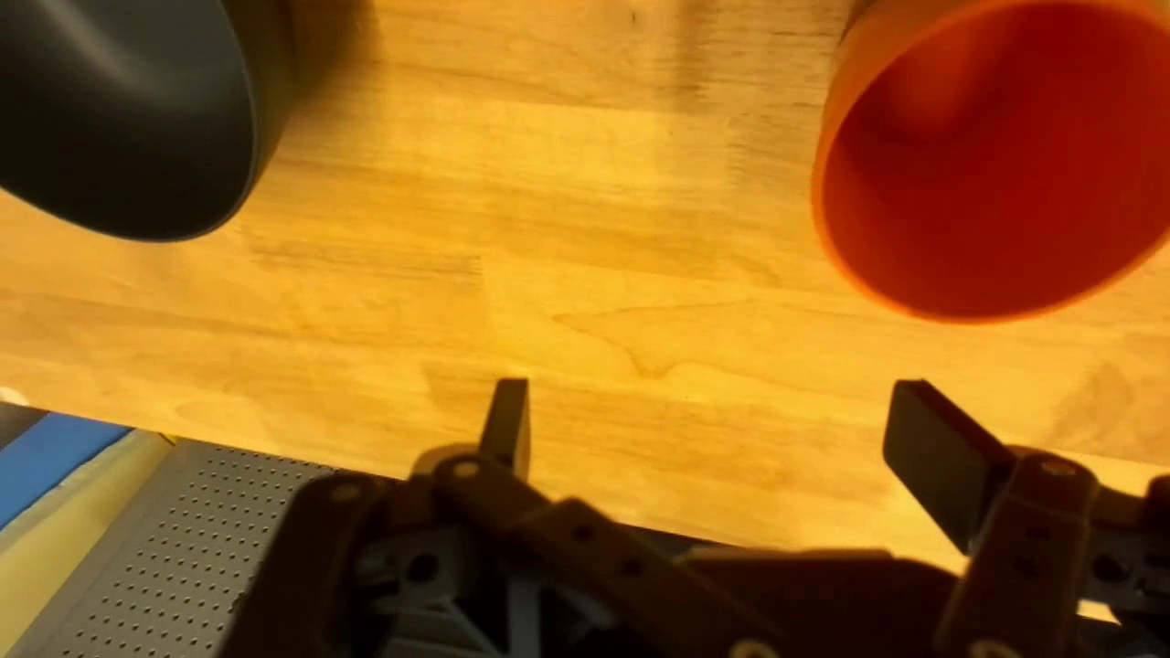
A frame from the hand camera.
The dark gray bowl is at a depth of 29 cm.
